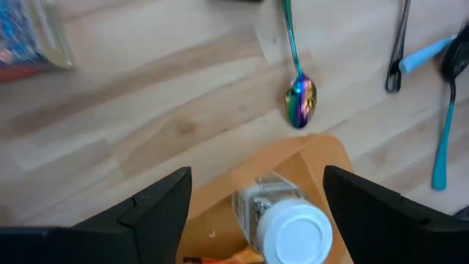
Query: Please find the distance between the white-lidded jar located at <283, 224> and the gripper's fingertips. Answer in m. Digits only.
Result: 0.046
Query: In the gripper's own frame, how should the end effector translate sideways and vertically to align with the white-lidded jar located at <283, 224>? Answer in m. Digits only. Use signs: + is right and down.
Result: 0.017, 0.040
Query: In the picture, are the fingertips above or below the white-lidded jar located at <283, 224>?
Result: above
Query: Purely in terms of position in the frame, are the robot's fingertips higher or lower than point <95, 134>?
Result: lower
